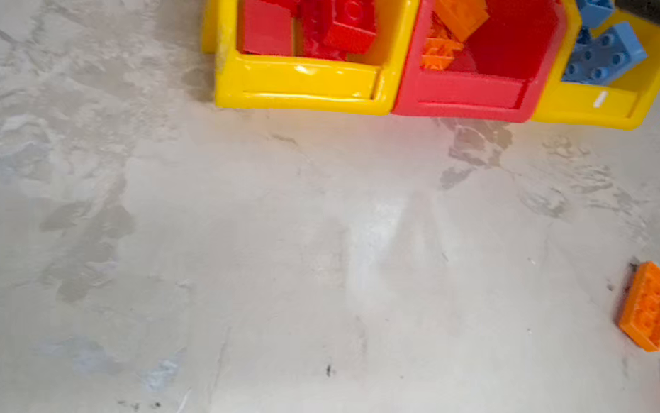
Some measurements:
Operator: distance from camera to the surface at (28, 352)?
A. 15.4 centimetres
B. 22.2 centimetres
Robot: B.
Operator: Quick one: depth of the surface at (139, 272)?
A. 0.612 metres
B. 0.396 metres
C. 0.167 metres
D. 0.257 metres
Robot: D.
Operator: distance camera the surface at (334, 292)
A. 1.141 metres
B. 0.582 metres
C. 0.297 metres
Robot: C.
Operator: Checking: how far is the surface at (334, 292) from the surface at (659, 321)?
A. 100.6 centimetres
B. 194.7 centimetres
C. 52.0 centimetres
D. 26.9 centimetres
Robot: D.
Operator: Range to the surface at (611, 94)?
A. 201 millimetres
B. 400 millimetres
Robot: B.
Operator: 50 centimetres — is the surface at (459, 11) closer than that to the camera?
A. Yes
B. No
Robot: A.
